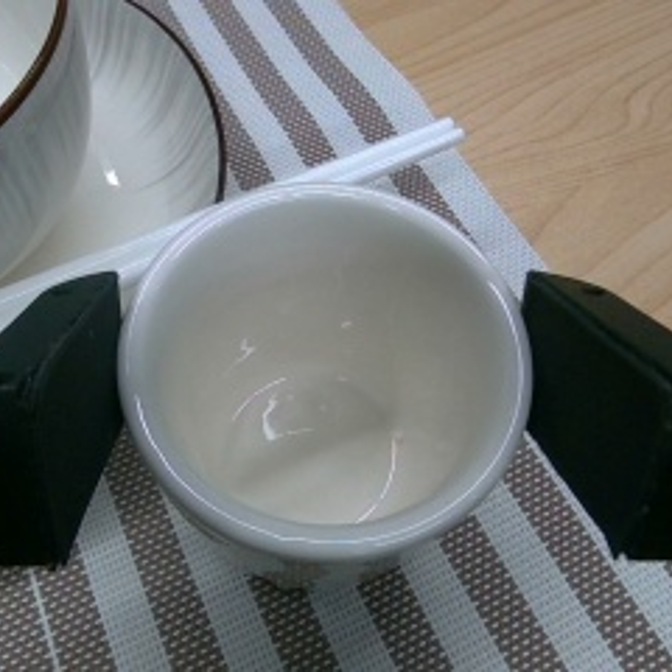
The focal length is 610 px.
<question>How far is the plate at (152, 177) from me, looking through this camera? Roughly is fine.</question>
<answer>0.19 meters</answer>
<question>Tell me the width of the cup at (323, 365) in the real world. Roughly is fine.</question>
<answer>0.06 meters</answer>
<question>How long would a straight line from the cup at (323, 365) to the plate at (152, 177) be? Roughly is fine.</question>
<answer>0.09 meters</answer>
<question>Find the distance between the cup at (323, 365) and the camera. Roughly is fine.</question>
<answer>0.14 meters</answer>
